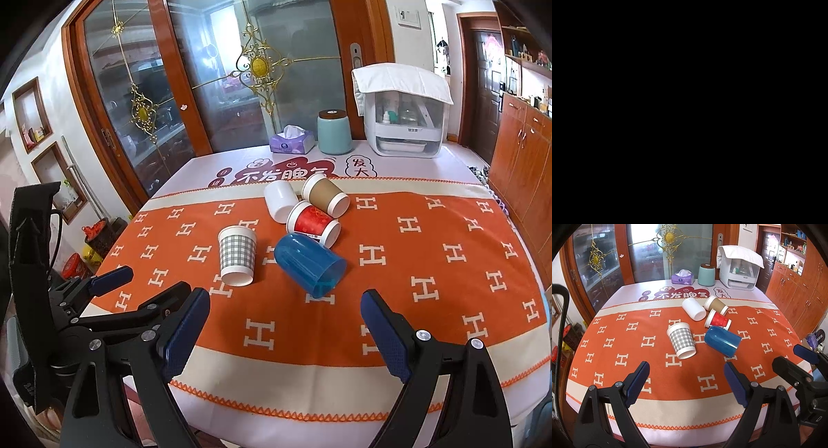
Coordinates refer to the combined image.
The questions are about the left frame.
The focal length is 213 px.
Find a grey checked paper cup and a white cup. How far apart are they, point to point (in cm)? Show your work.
Grey checked paper cup: pixel (237, 254), depth ≈ 39.1 cm
White cup: pixel (280, 201), depth ≈ 48.4 cm
Difference in the image plane ≈ 14.0 cm
Depth difference = 48.4 − 39.1 = 9.3 cm
Total distance = √(difference in the image plane² + depth difference²) = √(14.0² + 9.3²) = 16.8 cm
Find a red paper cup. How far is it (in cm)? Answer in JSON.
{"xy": [312, 224], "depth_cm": 41.5}
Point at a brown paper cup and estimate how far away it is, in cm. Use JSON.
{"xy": [325, 195], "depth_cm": 48.0}
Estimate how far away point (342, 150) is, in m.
0.77
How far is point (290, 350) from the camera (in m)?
0.29
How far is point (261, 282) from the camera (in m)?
0.39
